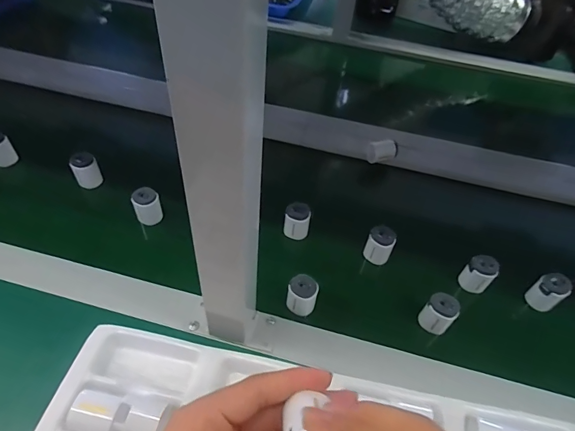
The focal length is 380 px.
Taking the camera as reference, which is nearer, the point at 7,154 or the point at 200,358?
the point at 200,358

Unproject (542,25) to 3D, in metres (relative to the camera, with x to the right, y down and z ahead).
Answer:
(0.532, -0.398, 0.796)

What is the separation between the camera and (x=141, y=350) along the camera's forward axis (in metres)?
0.353

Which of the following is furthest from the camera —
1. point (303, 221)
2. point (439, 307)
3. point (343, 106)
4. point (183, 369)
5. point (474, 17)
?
point (343, 106)

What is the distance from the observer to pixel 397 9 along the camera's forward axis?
0.927 meters

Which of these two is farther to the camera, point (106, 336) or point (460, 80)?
point (460, 80)

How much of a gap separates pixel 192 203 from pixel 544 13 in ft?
2.971

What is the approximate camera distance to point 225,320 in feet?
1.147

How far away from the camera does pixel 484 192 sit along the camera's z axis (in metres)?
0.654

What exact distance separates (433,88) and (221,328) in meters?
0.815

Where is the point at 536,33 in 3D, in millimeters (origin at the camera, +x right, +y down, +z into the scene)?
(527, -385, 807)

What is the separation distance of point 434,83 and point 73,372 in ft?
3.005

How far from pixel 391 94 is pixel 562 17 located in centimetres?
36.8

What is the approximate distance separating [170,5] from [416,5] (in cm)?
92.9

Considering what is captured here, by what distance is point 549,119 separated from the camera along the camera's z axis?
3.388ft

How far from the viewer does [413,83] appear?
938 millimetres

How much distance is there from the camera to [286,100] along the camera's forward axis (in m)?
1.084

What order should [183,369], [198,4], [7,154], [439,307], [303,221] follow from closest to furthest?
[198,4] < [183,369] < [439,307] < [303,221] < [7,154]

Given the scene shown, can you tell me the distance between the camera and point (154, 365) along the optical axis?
348 millimetres

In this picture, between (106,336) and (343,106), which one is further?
(343,106)

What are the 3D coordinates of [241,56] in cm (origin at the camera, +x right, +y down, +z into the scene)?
(-2.2, -7.8, 18.5)

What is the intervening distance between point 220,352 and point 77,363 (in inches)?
4.80

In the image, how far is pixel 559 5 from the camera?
766 mm
